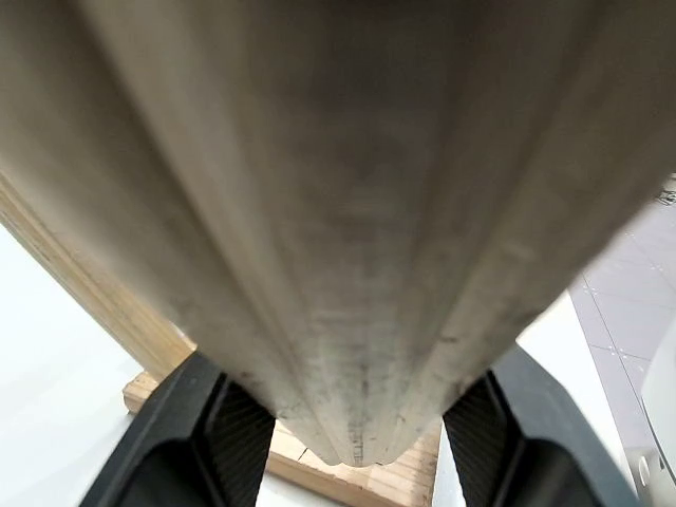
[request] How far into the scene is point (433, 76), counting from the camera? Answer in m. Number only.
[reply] 0.029
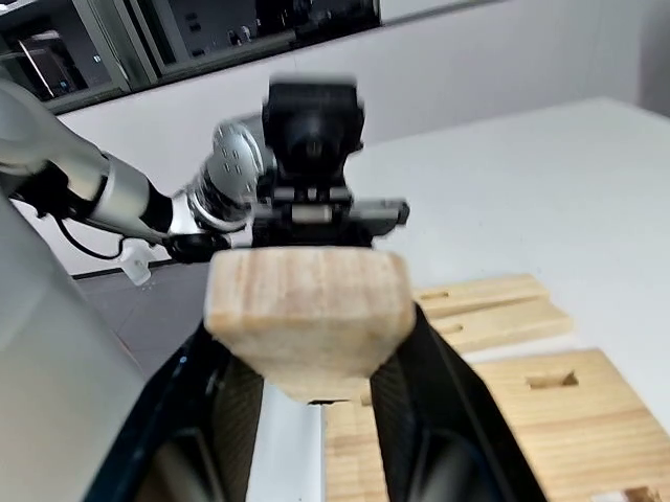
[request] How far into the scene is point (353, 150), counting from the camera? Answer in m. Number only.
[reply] 0.155
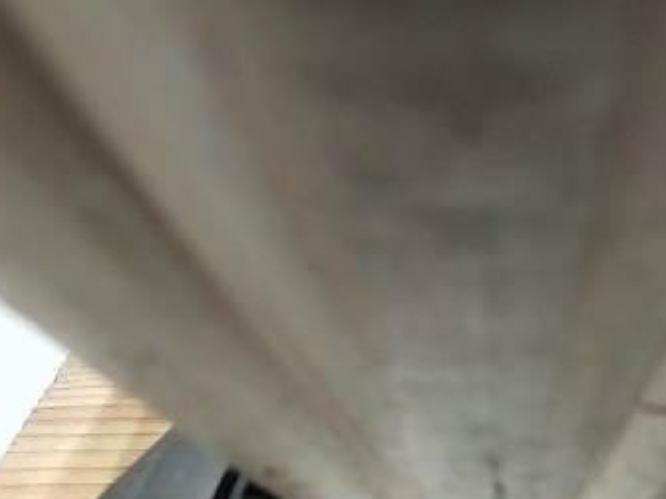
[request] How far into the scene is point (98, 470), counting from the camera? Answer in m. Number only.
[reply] 0.223
